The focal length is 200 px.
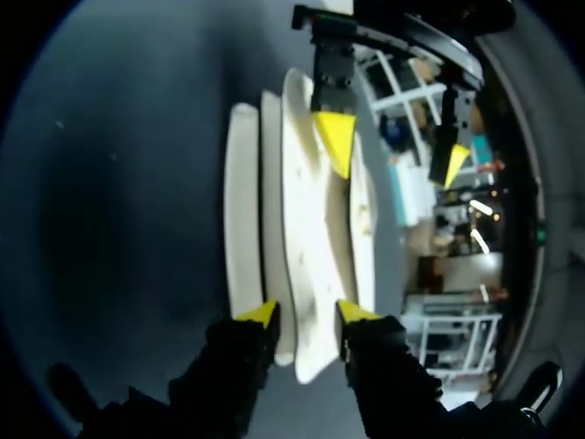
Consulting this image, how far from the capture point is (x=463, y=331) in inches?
77.32

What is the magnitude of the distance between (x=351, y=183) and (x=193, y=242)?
0.13 metres

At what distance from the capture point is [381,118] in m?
2.64

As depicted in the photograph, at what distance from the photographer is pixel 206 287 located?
0.391 ft

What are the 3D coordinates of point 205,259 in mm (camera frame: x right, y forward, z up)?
(-57, 122, -25)

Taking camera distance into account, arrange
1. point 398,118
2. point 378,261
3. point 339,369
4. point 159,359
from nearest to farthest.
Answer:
point 159,359
point 339,369
point 378,261
point 398,118

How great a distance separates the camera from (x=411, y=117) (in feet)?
7.18

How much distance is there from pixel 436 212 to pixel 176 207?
4194mm

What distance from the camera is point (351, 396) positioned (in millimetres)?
234

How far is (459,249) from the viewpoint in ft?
9.62

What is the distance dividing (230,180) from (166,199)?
46 mm

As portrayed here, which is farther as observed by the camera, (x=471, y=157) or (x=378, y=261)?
(x=471, y=157)

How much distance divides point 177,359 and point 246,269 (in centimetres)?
8.1

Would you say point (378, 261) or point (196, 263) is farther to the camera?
point (378, 261)

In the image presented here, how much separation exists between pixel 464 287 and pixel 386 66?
4142 mm

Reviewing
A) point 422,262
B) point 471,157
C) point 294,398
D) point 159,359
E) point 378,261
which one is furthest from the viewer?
point 422,262

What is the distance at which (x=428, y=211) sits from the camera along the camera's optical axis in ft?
4.59

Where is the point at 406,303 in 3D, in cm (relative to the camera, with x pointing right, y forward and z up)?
(188.4, 281.4, -139.8)

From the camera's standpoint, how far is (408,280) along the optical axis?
343.7 centimetres

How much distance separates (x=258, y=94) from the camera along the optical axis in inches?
6.69

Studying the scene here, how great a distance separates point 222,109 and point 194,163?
55 millimetres

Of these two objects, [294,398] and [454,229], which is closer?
[294,398]

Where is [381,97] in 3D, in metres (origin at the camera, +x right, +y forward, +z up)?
(1.469, 2.781, 2.100)
